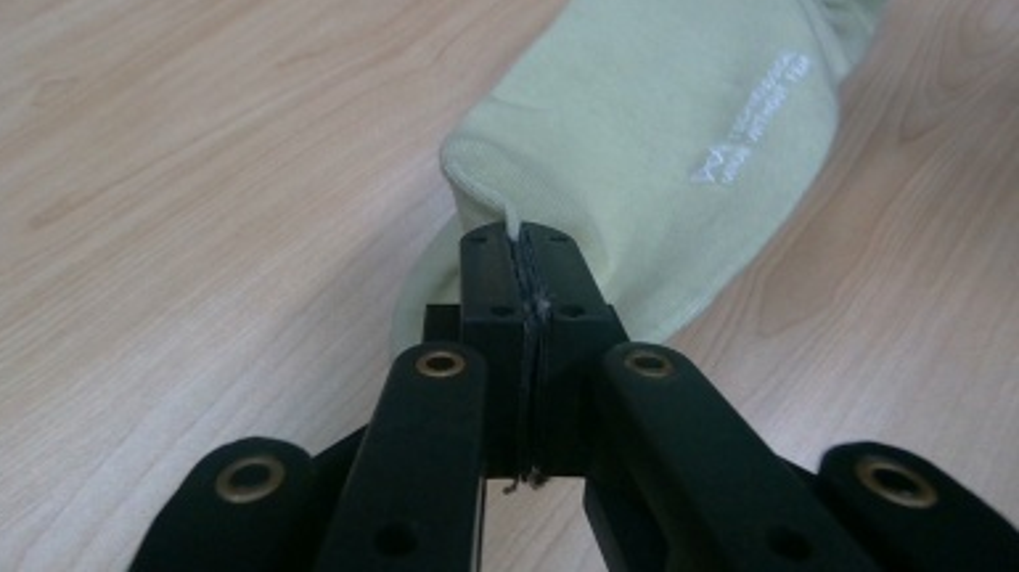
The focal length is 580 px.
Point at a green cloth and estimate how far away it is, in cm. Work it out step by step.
Position in the image: (641, 141)
Endpoints: (530, 48), (761, 246)
Size in the image = sqrt((761 - 530)**2 + (246 - 48)**2) = 304 px
Actual size ~ 7.1 cm
Distance from the camera = focal length * actual size / size in the image = 580 * 7.1 / 304 = 13.5 cm
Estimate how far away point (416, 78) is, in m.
0.26
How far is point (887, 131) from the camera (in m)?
0.26
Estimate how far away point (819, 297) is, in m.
0.21
